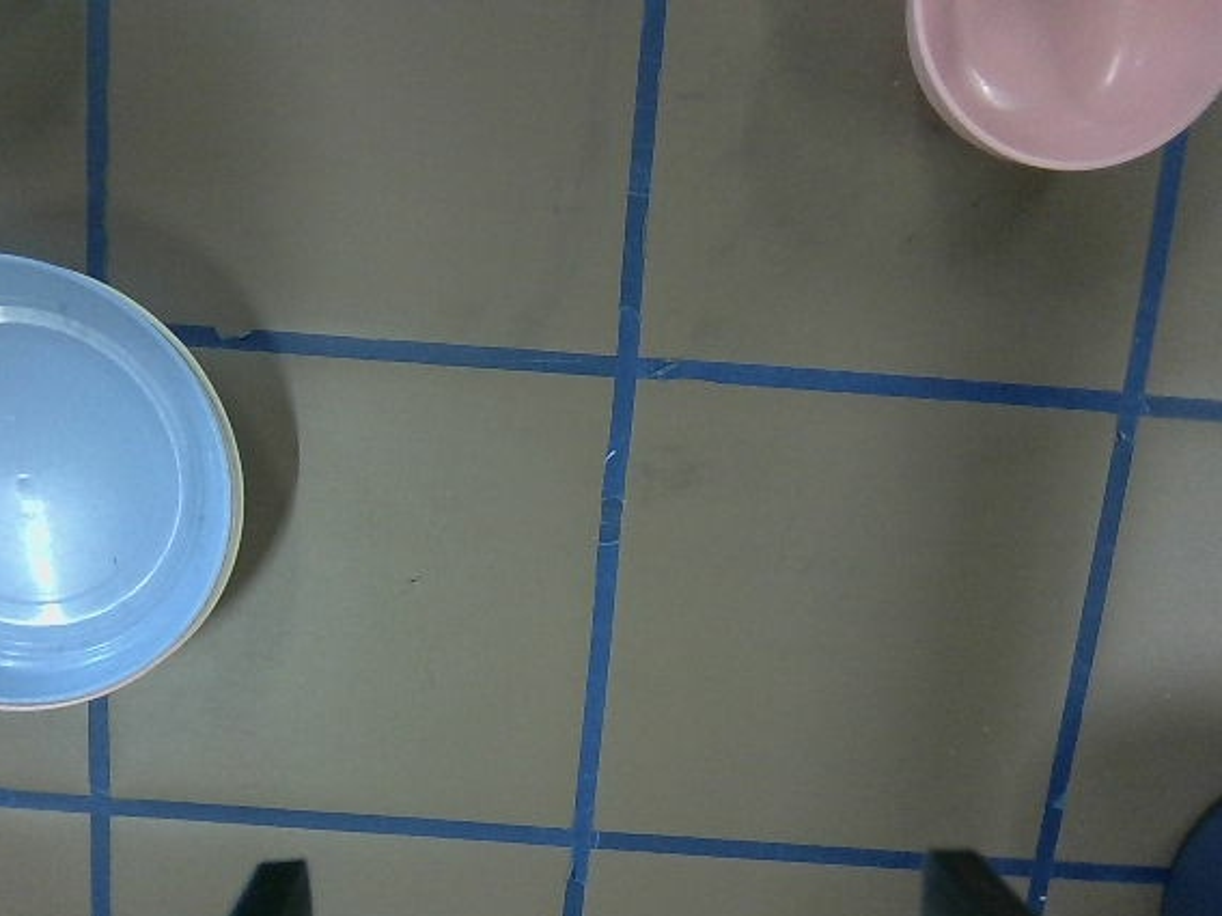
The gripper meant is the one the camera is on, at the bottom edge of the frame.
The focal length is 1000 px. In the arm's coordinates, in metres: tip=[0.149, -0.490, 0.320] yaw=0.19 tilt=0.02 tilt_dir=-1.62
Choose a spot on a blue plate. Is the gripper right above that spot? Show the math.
Blue plate: pixel (42, 494)
Going straight down, the gripper lands at: (565, 551)
Gap right in the picture ≈ -0.247 m
Gap up in the picture ≈ 0.034 m
Picture right, in the arm's axes = (cos(yaw), sin(yaw)) = (cos(0.19), sin(0.19)) = (0.982, 0.189)
Picture up, in the arm's axes = (-sin(yaw), cos(yaw)) = (-0.189, 0.982)
Move = gap right · picture right + gap up · picture up = -0.247 · (0.982, 0.189) + 0.034 · (-0.189, 0.982) = (-0.249, -0.013) m
New position = tip + move = (0.149, -0.490) + (-0.249, -0.013) = (-0.100, -0.503) m
Length of the move = √((-0.249)² + (-0.013)²) = 0.249 m
Lined up (within 0.02 m)? 0.249 ≥ 0.02, so no
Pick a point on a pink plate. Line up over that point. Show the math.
Pink plate: pixel (1057, 85)
Going straight down, the gripper lands at: (565, 551)
Gap right in the picture ≈ 0.218 m
Gap up in the picture ≈ 0.205 m
Picture right, in the arm's axes = (cos(yaw), sin(yaw)) = (cos(0.19), sin(0.19)) = (0.982, 0.189)
Picture up, in the arm's axes = (-sin(yaw), cos(yaw)) = (-0.189, 0.982)
Move = gap right · picture right + gap up · picture up = 0.218 · (0.982, 0.189) + 0.205 · (-0.189, 0.982) = (0.175, 0.243) m
New position = tip + move = (0.149, -0.490) + (0.175, 0.243) = (0.324, -0.247) m
Length of the move = √(0.175² + 0.243²) = 0.299 m
Lined up already (within 0.02 m)? 0.299 ≥ 0.02, so no
